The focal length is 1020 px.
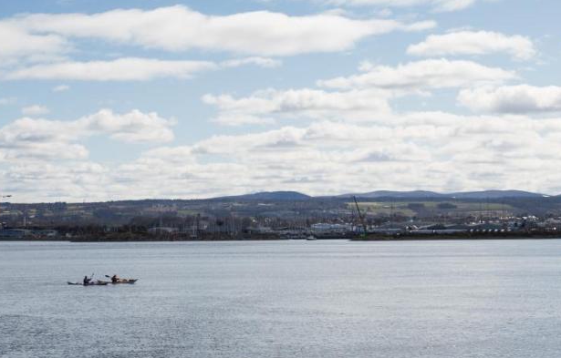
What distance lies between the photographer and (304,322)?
169ft

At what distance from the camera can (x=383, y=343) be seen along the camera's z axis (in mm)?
41089

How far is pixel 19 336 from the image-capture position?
45.2 meters

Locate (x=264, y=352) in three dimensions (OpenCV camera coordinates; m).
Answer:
(-0.57, 6.42, 38.51)

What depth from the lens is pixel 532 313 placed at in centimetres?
5605

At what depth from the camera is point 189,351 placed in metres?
39.1

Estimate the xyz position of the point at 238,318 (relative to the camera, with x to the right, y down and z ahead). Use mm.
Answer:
(-2189, 7280, 54135)

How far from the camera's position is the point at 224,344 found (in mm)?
41179

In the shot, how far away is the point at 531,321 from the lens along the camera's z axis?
2024 inches

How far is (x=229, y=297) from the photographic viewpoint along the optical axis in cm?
7255

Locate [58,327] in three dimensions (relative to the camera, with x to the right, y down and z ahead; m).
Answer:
(-10.81, 7.23, 50.62)

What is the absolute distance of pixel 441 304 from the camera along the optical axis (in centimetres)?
6368
